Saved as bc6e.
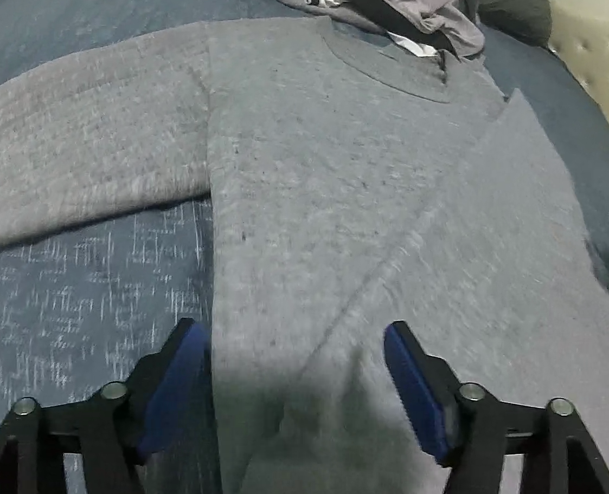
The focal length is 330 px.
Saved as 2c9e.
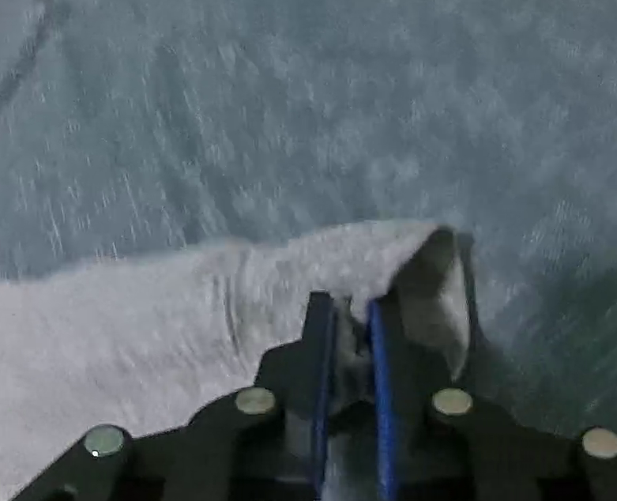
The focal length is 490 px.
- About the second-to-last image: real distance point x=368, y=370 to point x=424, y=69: 37 cm.
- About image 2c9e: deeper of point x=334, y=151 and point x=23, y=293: Point x=23, y=293.
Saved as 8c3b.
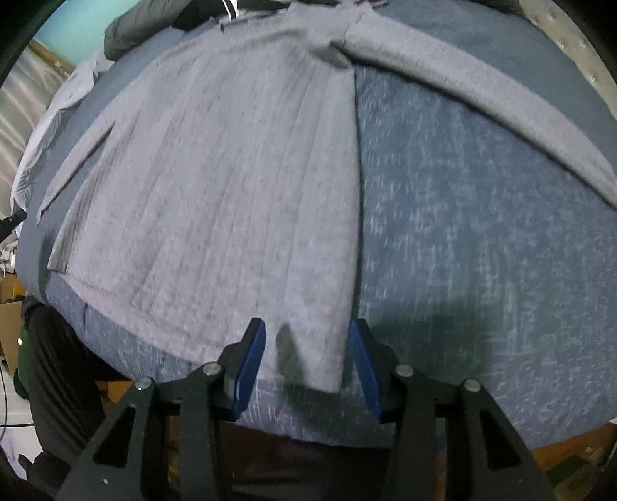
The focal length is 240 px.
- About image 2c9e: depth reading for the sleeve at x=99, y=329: 19 cm.
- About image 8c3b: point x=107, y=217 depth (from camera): 19 cm.
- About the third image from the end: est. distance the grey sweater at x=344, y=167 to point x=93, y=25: 31 cm.
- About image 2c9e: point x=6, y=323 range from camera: 21 cm.
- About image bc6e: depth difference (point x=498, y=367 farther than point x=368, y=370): 3 cm.
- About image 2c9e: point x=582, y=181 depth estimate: 14 cm.
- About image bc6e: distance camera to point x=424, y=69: 36 cm.
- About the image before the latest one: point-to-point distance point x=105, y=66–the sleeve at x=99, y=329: 20 cm.
